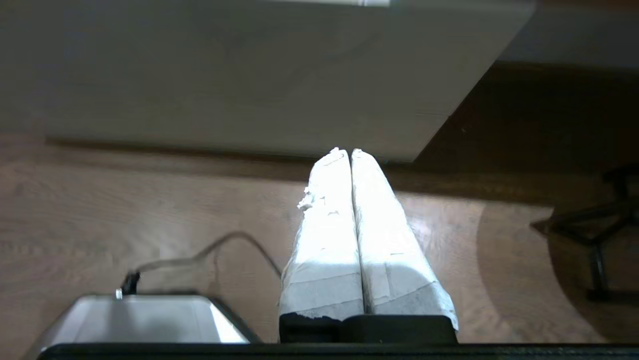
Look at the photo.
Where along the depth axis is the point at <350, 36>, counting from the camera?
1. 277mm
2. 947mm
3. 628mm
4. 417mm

4.

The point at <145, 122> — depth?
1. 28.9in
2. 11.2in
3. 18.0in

1.

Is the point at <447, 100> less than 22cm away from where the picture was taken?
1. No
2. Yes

1.

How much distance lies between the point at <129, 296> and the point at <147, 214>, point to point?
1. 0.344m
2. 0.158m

1.

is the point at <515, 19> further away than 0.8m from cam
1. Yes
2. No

2.

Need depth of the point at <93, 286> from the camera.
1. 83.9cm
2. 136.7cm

1.

